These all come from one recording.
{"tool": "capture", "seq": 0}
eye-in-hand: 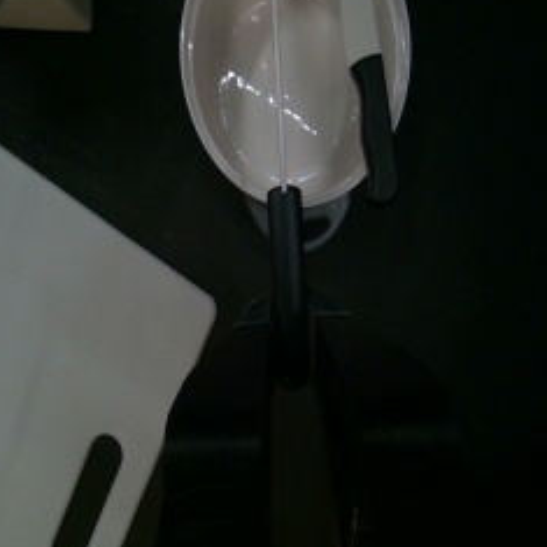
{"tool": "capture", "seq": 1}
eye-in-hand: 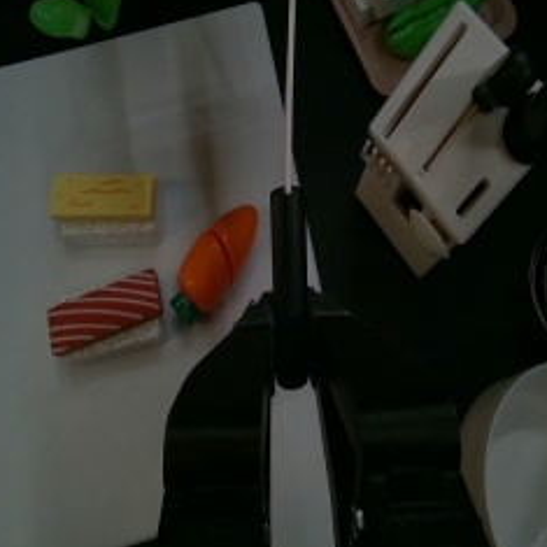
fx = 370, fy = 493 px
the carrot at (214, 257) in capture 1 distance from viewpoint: 0.270 m.
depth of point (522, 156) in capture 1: 0.174 m.
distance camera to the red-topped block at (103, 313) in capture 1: 0.262 m.
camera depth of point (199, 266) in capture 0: 0.237 m.
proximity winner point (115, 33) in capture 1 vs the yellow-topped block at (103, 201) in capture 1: The yellow-topped block at (103, 201) in capture 1.
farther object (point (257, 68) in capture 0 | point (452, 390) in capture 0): Point (452, 390) in capture 0.
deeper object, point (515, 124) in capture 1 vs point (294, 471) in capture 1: Point (294, 471) in capture 1.
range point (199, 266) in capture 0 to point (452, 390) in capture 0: 0.183 m.
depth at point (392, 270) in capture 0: 0.241 m.
